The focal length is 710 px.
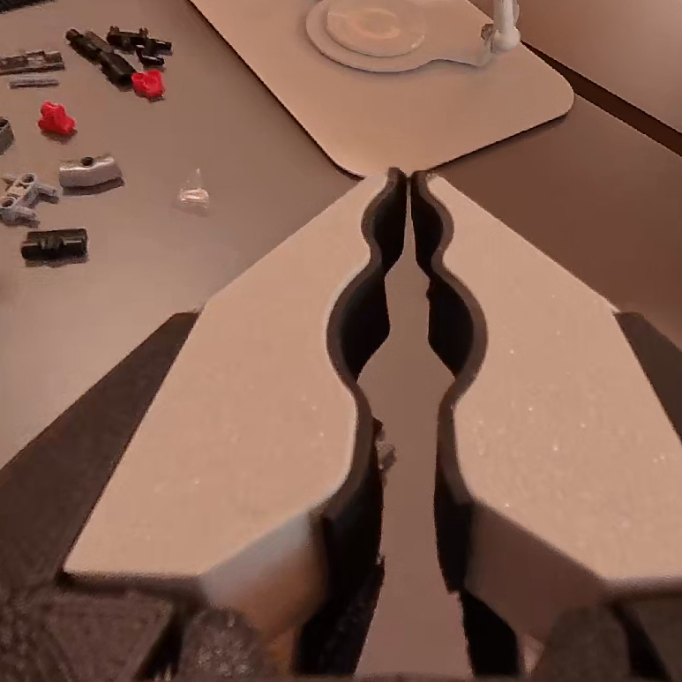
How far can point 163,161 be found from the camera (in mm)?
354

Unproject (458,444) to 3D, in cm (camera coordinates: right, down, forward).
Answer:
(1.3, 1.0, 7.8)

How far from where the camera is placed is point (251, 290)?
10.0 centimetres

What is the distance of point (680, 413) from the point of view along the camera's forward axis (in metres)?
0.079

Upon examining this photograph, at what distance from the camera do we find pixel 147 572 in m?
0.069

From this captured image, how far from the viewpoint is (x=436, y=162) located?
36.2cm

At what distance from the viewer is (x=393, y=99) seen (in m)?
0.389

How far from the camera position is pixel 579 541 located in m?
0.068

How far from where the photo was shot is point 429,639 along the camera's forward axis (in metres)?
0.242

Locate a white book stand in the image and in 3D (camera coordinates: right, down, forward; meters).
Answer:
(389,33), at (0.031, -0.192, 0.413)
